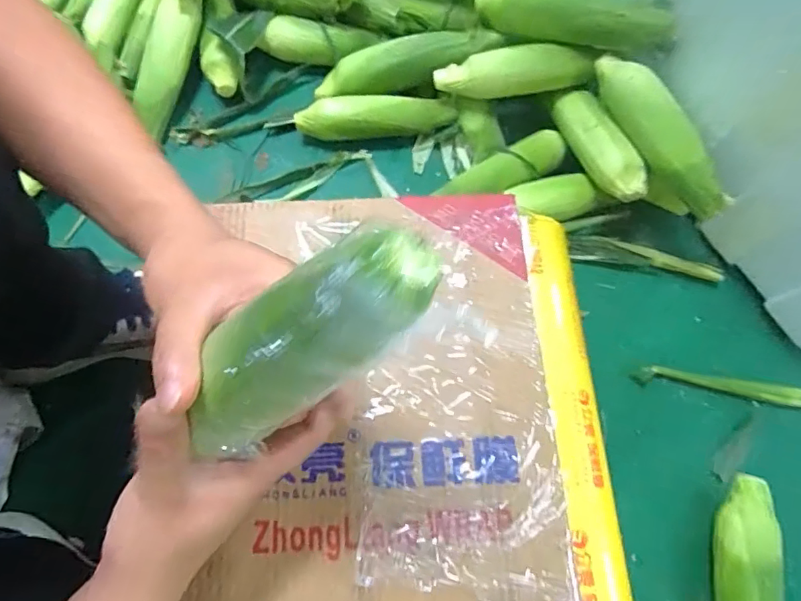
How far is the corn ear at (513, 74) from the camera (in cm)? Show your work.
Edges: (433, 81), (595, 59)
Real size ~ 20.7 cm
Apparent size = sqrt((595 - 433)**2 + (81 - 59)**2) = 163 px
Focal length ~ 490 px
Distance = focal length * real size / apparent size = 490 * 20.7 / 163 = 62.2 cm
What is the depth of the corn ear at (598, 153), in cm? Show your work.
Edges: (566, 91), (638, 200)
Real size ~ 16.1 cm
Apparent size = sqrt((638 - 566)**2 + (200 - 91)**2) = 131 px
Distance = focal length * real size / apparent size = 490 * 16.1 / 131 = 60.2 cm
